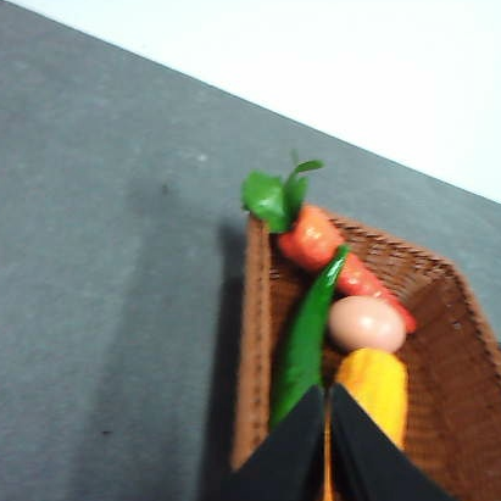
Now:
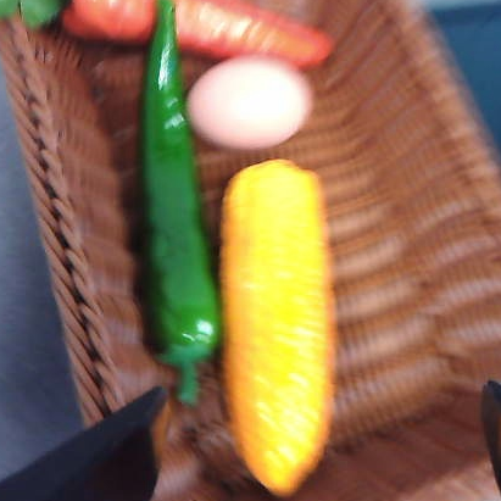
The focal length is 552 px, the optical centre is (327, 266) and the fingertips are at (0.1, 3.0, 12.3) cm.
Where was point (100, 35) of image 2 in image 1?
[297, 254]
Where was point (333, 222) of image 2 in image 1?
[408, 411]
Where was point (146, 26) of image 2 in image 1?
[326, 257]
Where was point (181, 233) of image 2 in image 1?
[308, 368]
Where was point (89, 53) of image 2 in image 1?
[276, 269]
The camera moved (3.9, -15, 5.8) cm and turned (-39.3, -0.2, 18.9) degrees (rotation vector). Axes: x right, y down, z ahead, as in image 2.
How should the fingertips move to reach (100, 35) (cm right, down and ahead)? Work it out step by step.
In image 1: (297, 254)
Lens distortion: small
Corrected for the turn = (297, 254) rotated by (39.3, 0.2, -18.9) degrees = (210, -181)
Parallax in y = -181 - 35 = -216 px
Pixels from centre = -181 - 266 = -447 px
Depth = (focal length * move down - pixels from centre * move ahead) / parallax = (552 * (-15) - (-447) * 5.8) / (-216) = (-8280 - (-2592.6)) / (-216) = -5687.4 / (-216) = 26.3 cm
Right of the camera ≈ -10.7 cm
Down from the camera ≈ -10.9 cm
From the fingertips = (right, down, depth) - fingertips = (-10.7, -10.9, 26.3) - (0.1, 3.0, 12.3) = (-10.8, -13.9, 14.0) cm
If I closed now, would that point be between the fingertips? no
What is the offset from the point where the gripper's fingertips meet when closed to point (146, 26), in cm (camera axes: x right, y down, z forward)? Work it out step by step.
In image 1: (326, 257)
Lens distortion: small
Corrected for the turn = (326, 257) rotated by (39.3, 0.2, -18.9) degrees = (247, -190)
Parallax in y = -190 - 26 = -216 px
Pixels from centre = -190 - 266 = -456 px
Depth = (focal length * move down - pixels from centre * move ahead) / parallax = (552 * (-15) - (-456) * 5.8) / (-216) = (-8280 - (-2644.8)) / (-216) = -5635.2 / (-216) = 26.1 cm
Right of the camera = (x - centre x) * depth / focal length = (146 - 327) * 26.1 / 552 = -8.6 cm
Down from the camera = (y - centre y) * depth / focal length = (26 - 266) * 26.1 / 552 = -11.3 cm
From the fingertips = (right, down, depth) - fingertips = (-8.6, -11.3, 26.1) - (0.1, 3.0, 12.3) = (-8.7, -14.3, 13.8) cm
If I closed now, would that point be between the fingertips? no
